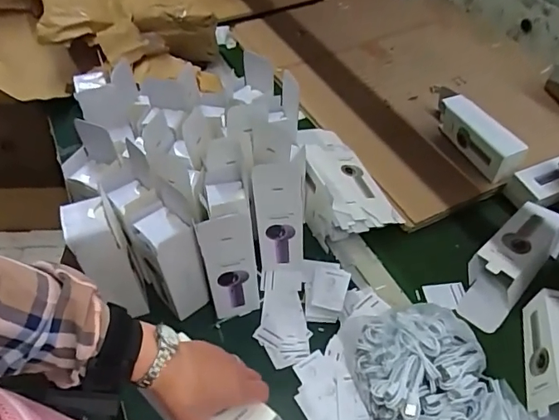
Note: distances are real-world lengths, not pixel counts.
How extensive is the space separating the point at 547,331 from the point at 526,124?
0.638 m

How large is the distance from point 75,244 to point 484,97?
3.183 feet

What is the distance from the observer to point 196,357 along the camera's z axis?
1.694ft

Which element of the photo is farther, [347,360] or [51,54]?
[51,54]

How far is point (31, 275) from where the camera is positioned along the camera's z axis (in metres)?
0.409

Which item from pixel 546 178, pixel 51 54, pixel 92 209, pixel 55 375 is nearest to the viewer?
pixel 55 375

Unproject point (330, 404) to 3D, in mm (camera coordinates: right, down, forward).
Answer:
(68, 260, 644)

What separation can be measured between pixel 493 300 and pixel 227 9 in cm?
133.2

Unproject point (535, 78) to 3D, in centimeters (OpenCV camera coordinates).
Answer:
(56.8, -29.2, 107.0)

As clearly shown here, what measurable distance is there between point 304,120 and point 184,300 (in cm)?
52.8

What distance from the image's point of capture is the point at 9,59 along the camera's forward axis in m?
1.236

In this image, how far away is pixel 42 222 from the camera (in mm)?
1369

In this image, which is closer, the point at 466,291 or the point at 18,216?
the point at 466,291

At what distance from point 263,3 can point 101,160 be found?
1.083 m

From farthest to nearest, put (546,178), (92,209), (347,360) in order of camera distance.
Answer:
(546,178) → (347,360) → (92,209)

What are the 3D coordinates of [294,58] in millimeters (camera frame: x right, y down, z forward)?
(36, -377, 1200)

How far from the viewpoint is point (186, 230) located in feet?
2.090

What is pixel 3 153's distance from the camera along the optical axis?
125.9 cm

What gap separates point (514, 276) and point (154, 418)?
21.90 inches

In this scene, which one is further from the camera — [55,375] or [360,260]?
[360,260]

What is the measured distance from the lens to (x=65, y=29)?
3.793 ft

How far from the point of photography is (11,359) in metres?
0.394

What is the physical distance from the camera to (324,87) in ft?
4.150
